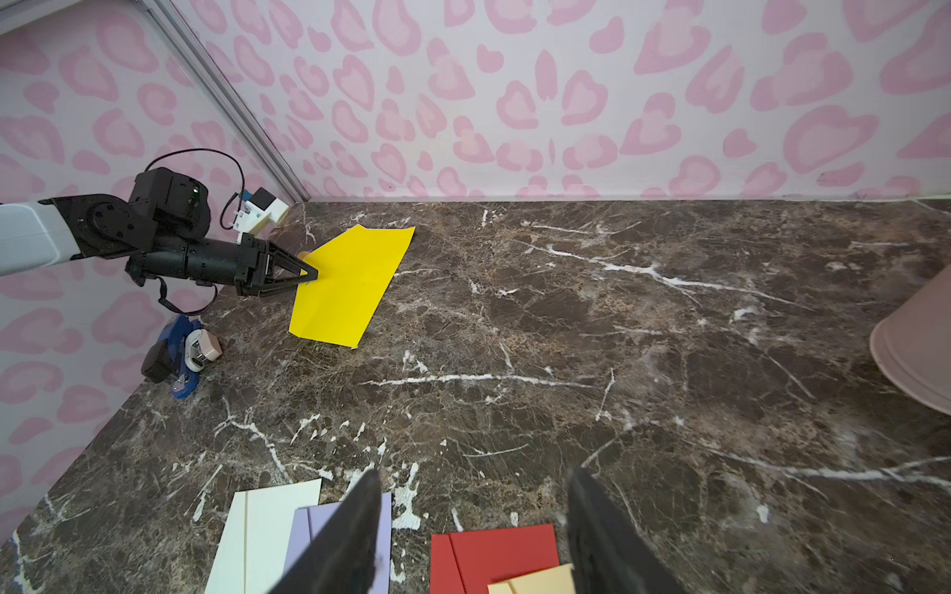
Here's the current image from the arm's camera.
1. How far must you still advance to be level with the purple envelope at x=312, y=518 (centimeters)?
14.7cm.
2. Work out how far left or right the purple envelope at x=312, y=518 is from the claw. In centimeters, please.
16.6cm left.
